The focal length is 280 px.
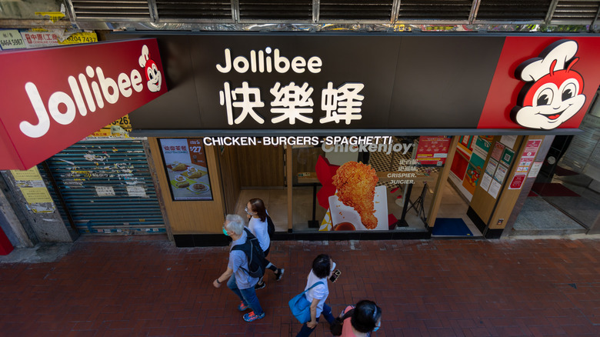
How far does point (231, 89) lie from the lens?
471 cm

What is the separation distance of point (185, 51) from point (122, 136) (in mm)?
2422

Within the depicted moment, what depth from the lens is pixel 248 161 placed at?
804cm

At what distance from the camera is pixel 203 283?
18.5 ft

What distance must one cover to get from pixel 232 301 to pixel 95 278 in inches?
116

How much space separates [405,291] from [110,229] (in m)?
6.74

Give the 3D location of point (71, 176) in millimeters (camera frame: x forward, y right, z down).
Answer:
(6113, -4919, 174)

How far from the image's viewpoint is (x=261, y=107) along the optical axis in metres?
4.87

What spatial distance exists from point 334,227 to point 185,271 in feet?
11.0

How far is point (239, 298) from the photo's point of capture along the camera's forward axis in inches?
204

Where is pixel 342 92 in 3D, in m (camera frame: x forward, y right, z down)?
(4.77, 0.72, -1.27)

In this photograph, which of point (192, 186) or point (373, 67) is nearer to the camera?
point (373, 67)

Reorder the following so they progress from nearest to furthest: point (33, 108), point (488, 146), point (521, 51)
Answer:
1. point (33, 108)
2. point (521, 51)
3. point (488, 146)

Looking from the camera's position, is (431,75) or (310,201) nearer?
(431,75)

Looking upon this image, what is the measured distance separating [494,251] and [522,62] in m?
4.09

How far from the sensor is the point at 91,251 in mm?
6398

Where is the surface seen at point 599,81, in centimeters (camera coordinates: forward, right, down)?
(483, 509, -148)

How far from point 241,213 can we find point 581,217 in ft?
27.9

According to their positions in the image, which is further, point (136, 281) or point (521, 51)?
point (136, 281)

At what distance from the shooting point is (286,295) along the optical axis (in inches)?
211

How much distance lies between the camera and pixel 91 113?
8.68ft

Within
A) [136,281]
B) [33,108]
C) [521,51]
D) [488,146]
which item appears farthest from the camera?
[488,146]

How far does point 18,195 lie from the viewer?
6.04 m
